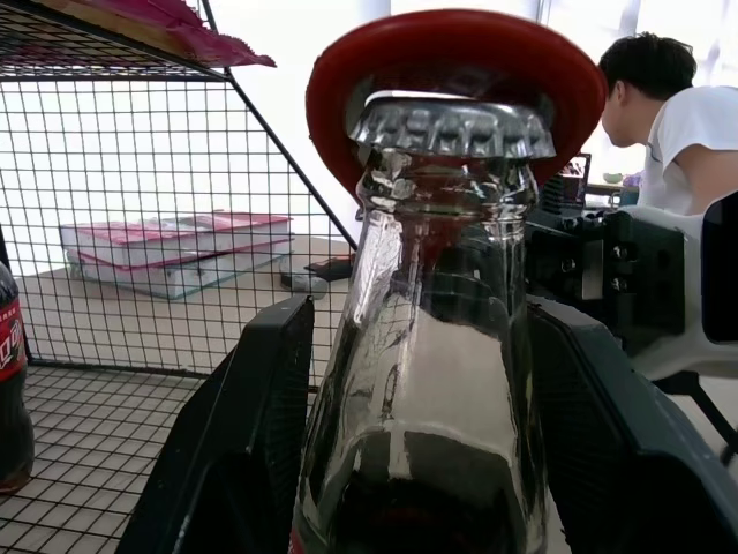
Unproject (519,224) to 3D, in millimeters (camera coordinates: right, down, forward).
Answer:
(26, -9, 78)

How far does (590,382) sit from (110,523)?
0.711ft

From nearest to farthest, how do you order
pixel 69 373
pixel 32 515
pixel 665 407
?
pixel 665 407
pixel 32 515
pixel 69 373

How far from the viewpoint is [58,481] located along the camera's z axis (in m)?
0.219

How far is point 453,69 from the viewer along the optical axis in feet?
0.220

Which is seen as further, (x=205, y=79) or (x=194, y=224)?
(x=194, y=224)

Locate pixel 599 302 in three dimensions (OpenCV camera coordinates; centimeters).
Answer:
(7.8, 0.9, 15.3)

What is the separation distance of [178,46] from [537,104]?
179 mm

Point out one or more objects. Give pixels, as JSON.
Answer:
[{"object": "person", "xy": [669, 104]}]

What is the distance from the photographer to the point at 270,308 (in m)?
0.088

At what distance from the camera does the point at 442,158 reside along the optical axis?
6.8 centimetres

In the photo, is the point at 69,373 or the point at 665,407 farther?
the point at 69,373

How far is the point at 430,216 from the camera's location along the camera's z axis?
7.5cm

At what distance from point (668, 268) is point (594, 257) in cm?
2.6

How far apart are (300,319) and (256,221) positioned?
53.4 cm

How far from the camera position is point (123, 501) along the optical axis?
209 millimetres

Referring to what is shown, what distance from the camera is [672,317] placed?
155 millimetres

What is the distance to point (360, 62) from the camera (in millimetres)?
69
